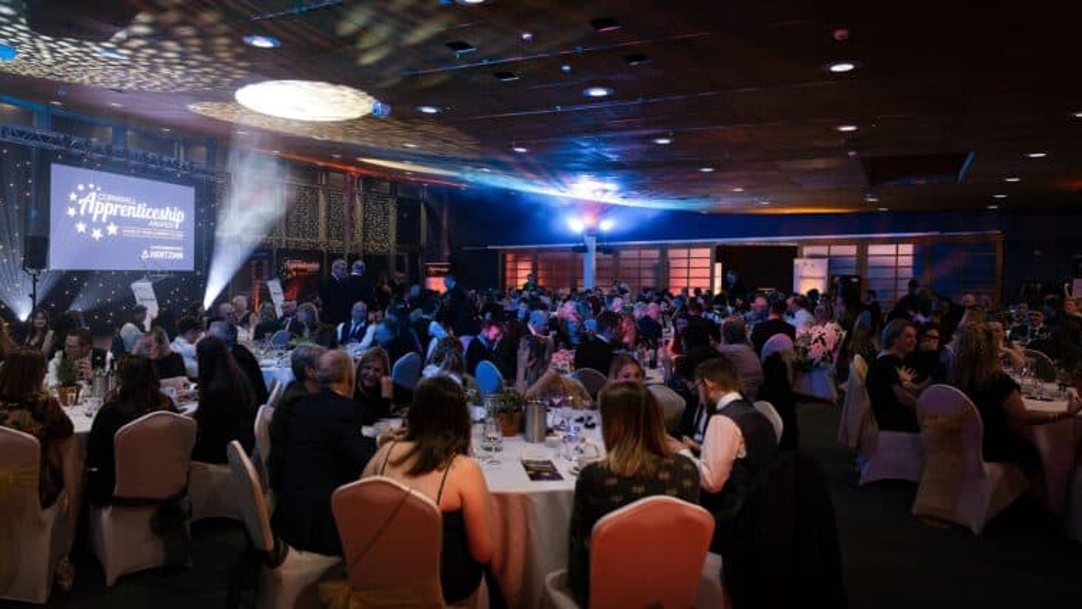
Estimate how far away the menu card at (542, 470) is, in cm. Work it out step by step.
Opposite edges: (521, 460), (564, 479)
Actual span ≈ 21.1 cm
Span in the image = √((564 − 521)² + (479 − 460)²) = 47 px
Focal length ≈ 820 px
Distance from the camera = focal length × actual span / span in the image = 820 × 21.1 / 47 = 368.1 cm
